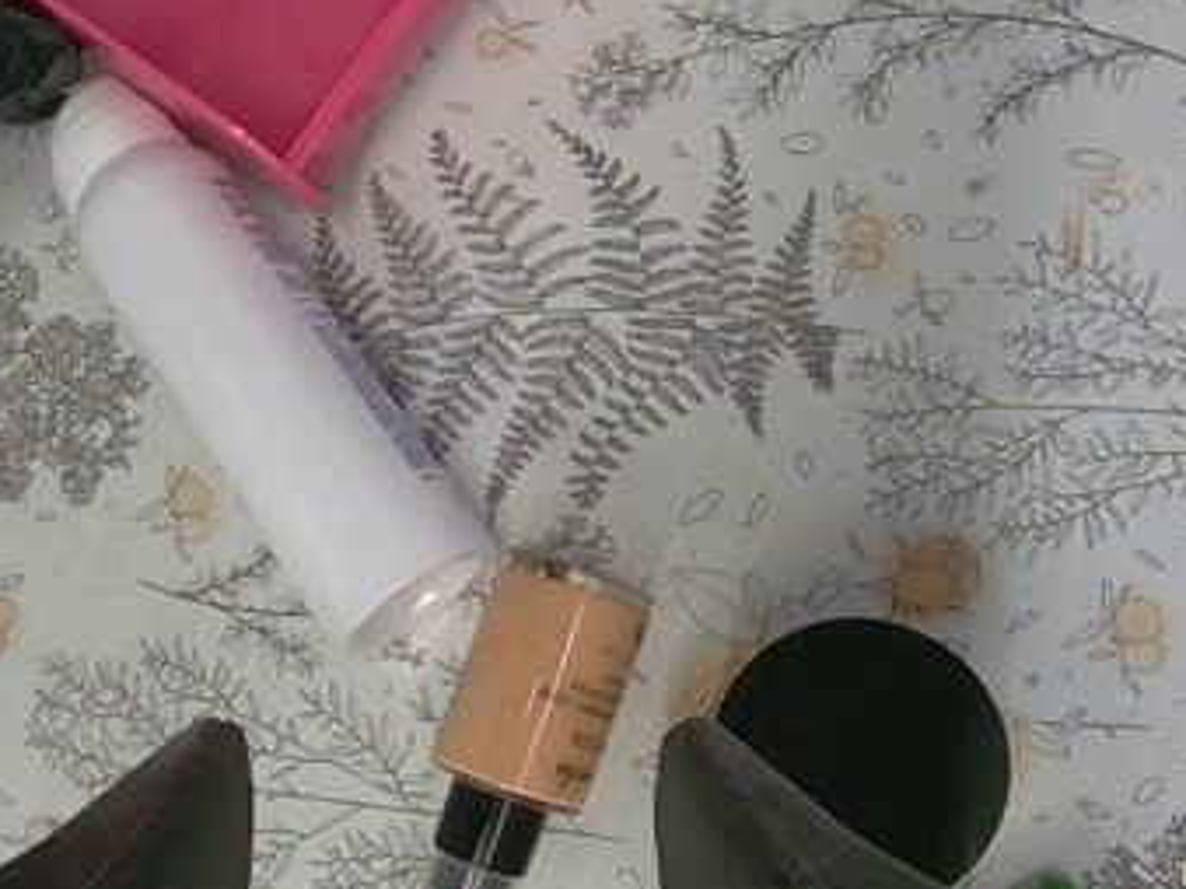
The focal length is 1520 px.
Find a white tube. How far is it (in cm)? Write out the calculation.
Pixel: (316, 442)
Endpoints: (70, 99), (431, 615)
Span in the image = √((431 - 70)² + (615 - 99)²) = 630 px
Actual span ≈ 15.7 cm
Distance = focal length × actual span / span in the image = 1520 × 15.7 / 630 = 37.9 cm
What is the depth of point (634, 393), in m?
0.368
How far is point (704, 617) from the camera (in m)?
0.358
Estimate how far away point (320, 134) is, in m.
0.347
